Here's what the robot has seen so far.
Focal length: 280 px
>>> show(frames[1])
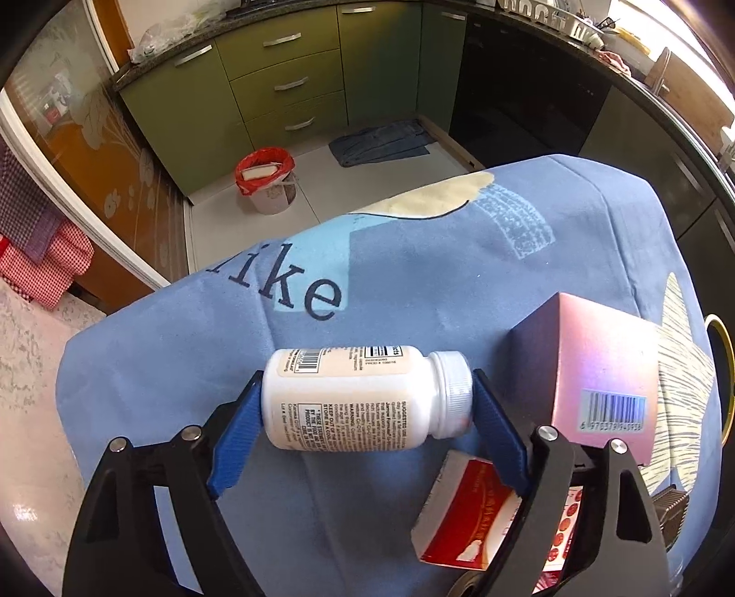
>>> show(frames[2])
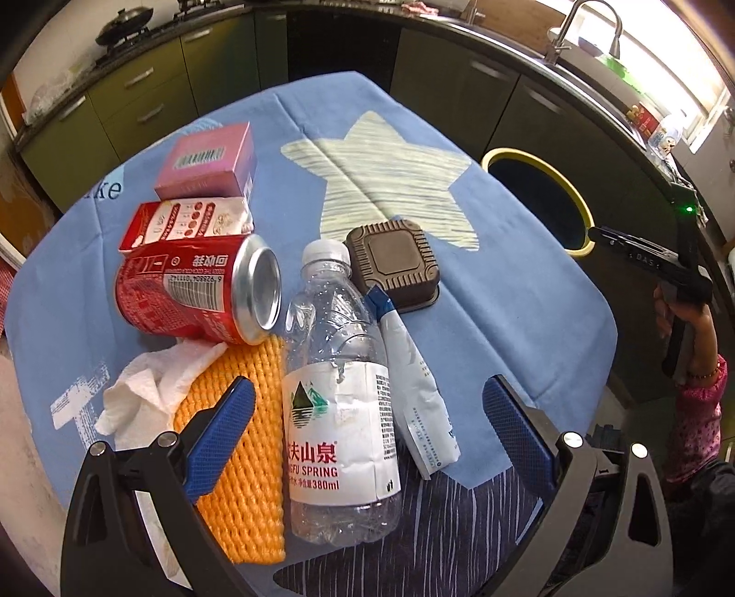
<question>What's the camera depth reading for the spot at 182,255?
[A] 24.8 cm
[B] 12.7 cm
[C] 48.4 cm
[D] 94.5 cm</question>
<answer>B</answer>
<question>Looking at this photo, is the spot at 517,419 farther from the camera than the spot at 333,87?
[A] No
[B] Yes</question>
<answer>A</answer>
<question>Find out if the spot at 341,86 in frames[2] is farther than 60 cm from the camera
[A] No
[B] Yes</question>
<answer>A</answer>
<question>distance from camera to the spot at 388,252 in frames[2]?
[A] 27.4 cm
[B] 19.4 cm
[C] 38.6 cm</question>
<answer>B</answer>
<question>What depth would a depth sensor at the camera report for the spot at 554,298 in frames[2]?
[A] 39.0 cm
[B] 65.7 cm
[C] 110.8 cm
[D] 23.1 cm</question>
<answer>D</answer>
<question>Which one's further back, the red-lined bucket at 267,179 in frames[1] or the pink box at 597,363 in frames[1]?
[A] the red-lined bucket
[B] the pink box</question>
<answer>A</answer>
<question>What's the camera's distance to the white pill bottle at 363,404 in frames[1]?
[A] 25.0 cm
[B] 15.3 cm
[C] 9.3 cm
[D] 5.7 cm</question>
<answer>C</answer>
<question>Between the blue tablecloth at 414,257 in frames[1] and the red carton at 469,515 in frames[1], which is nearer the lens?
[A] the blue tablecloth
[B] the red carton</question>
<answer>B</answer>
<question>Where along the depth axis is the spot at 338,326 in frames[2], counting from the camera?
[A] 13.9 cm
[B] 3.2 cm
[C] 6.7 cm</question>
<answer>A</answer>
